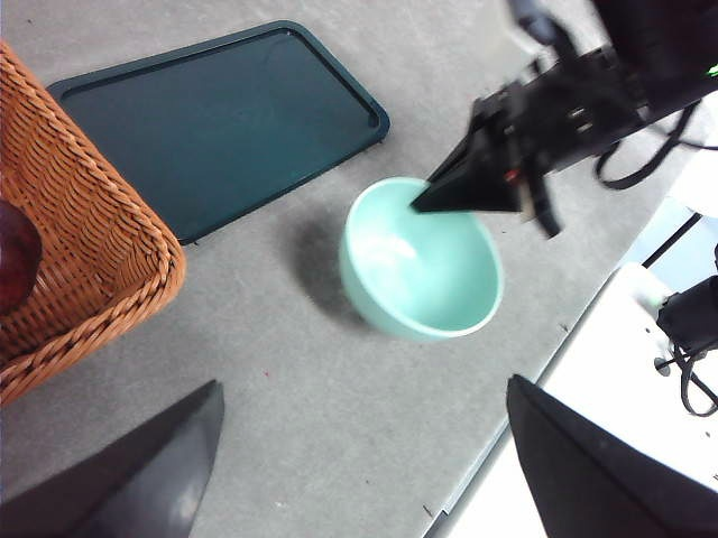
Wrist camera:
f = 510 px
- line length the basket near column 101, row 258 to the bowl near column 420, row 262: 0.230 m
- line length the spot at pixel column 550, row 423 to the spot at pixel column 466, row 63: 0.610 m
- line length the spot at pixel column 677, row 152 to the spot at pixel column 208, row 290: 0.682 m
- line length the spot at pixel column 37, row 455 to the spot at pixel column 624, row 96: 0.383 m
- the bowl near column 420, row 262 observed depth: 0.415 m
- depth to the basket near column 101, row 258: 0.322 m
